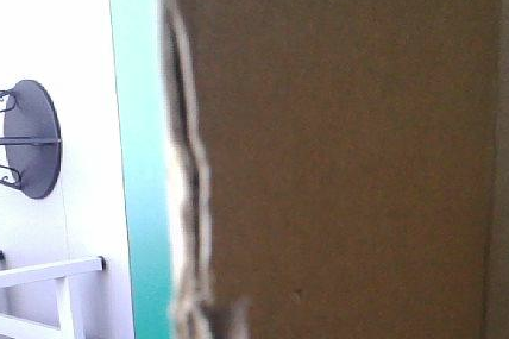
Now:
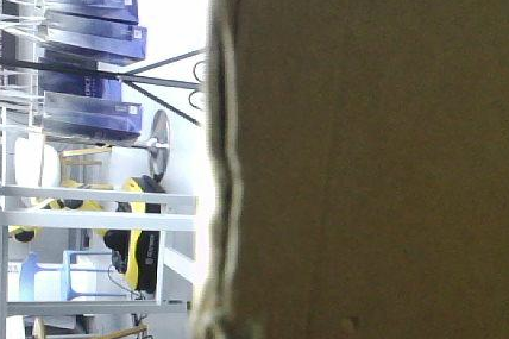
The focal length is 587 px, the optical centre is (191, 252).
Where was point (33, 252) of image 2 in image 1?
out of view
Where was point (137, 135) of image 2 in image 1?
out of view
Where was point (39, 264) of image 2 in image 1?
out of view
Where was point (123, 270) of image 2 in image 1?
out of view
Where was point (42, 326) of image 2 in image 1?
out of view
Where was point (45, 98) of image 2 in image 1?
out of view
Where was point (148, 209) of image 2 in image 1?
out of view
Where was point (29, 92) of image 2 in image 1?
out of view
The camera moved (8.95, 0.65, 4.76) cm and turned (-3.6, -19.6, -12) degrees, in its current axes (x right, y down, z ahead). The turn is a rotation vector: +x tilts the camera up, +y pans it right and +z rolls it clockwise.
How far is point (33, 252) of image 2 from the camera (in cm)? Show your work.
Same point in image 1: out of view, so can't triangulate
Depth ≈ 483.5 cm
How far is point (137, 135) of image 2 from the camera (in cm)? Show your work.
Same point in image 1: out of view, so can't triangulate
Depth ≈ 224.7 cm
